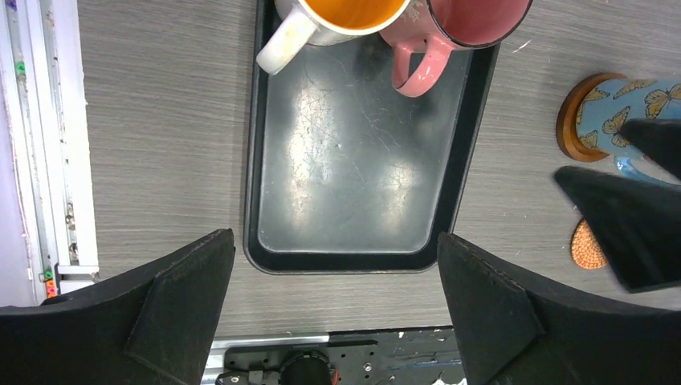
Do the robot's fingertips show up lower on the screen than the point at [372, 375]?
No.
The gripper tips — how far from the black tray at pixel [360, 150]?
24.0cm.
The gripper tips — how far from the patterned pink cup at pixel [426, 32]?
17.8cm.
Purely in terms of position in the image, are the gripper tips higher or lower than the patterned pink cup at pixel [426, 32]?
Lower.
